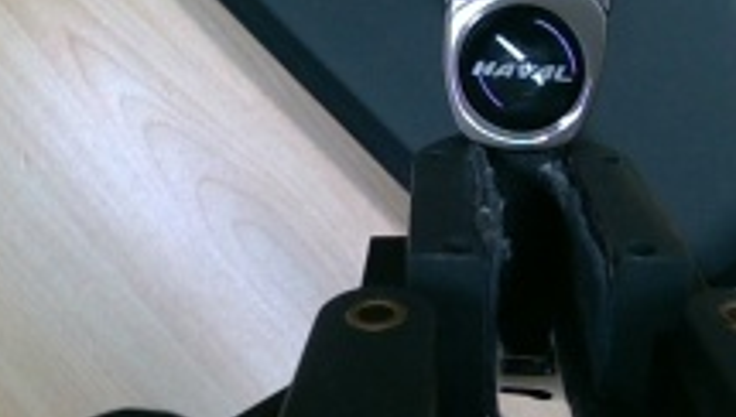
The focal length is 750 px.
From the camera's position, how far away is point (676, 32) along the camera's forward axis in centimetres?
25.7

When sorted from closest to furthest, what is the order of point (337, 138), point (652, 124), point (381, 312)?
point (381, 312) → point (652, 124) → point (337, 138)

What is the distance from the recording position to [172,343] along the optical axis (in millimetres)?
288

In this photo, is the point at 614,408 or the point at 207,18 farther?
the point at 207,18

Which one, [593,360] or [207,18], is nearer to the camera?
[593,360]

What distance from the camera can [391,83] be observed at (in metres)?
0.274

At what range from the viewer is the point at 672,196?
0.845ft

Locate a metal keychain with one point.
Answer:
(528,5)

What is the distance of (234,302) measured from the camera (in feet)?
0.934

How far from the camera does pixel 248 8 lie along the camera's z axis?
28.1 cm

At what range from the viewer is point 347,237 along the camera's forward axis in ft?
0.912

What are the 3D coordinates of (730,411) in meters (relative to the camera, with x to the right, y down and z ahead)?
(0.031, 0.017, 0.061)

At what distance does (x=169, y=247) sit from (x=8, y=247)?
6.2 cm

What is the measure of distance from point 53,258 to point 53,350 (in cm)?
3.4

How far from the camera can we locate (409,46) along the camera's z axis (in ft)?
0.894

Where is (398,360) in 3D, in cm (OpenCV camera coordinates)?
(0.3, 1.4, 6.8)

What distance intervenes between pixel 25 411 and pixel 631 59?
0.260 metres

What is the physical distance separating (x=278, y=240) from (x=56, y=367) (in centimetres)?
9.6
